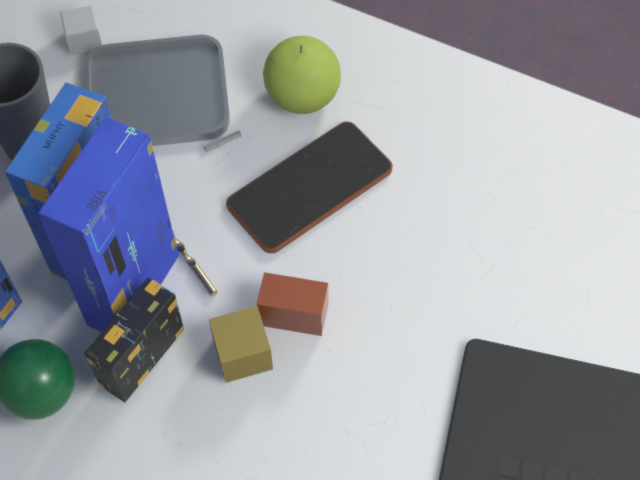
Give me the depth of the block located at (293, 303). Answer in mm. Roughly is fine. Format: JSON
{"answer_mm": 965}
From where this photo was taken, how far away is the surface at (271, 23)? Answer in mm. Roughly is fine. Format: JSON
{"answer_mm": 1169}
between the tray located at (163, 86) and the surface at (576, 475) which is further from camera
Format: JSON
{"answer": "tray located at (163, 86)"}
If I'm looking through this camera, how far away is the surface at (503, 87)? Answer in mm. Roughly is fine. Format: JSON
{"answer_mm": 1127}
how far the surface at (135, 121) from the tray located at (163, 86)
Answer in mm. Roughly is fine. Format: JSON
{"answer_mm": 49}
Depth reading at the surface at (135, 121)? Answer in mm. Roughly is fine. Format: JSON
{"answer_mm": 1107}
Camera distance of the surface at (330, 375)? Answer in mm. Roughly is fine. Format: JSON
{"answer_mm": 979}
Estimate depth: the surface at (91, 159). Answer in mm. Roughly is fine. Format: JSON
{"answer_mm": 856}
